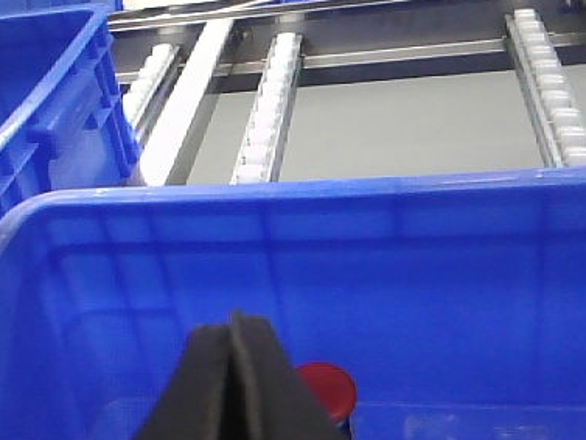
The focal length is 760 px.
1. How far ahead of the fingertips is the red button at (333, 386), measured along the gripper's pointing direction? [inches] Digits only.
8.6
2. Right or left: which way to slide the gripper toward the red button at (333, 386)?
right
